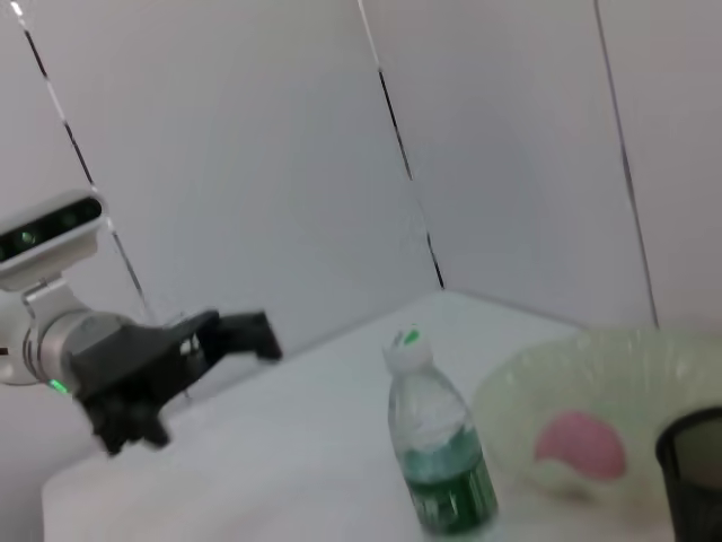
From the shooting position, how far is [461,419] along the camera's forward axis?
48.1 centimetres

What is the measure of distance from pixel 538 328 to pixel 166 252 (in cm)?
46.9

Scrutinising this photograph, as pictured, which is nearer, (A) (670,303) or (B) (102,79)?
(A) (670,303)

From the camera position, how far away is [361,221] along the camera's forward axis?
0.96m

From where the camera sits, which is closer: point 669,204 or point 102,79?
point 669,204

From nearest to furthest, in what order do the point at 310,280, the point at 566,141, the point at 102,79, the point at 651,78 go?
1. the point at 651,78
2. the point at 566,141
3. the point at 102,79
4. the point at 310,280

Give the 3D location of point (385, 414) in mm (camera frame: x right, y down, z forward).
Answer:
(18, 151, 725)

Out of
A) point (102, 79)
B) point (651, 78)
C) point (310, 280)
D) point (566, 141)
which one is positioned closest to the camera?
point (651, 78)

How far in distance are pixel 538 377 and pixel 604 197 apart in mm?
187

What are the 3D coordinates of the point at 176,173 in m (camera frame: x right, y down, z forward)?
(-0.238, -0.123, 0.851)

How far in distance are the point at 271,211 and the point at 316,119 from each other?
13.6cm

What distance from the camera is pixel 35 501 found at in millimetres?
858

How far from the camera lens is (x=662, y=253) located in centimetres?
62.5

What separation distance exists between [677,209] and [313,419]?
43.0cm

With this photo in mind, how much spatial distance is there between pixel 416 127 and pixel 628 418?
1.581ft

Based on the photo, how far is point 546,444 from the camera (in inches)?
20.73

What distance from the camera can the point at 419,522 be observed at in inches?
21.43

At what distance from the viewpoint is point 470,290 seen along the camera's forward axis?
96.5 centimetres

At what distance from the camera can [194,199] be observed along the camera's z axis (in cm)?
86.6

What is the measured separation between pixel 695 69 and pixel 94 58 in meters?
0.63

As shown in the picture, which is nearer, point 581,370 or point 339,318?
point 581,370

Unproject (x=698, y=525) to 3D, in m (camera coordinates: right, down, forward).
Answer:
(0.172, 0.132, 0.360)

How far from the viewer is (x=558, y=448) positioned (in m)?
0.52
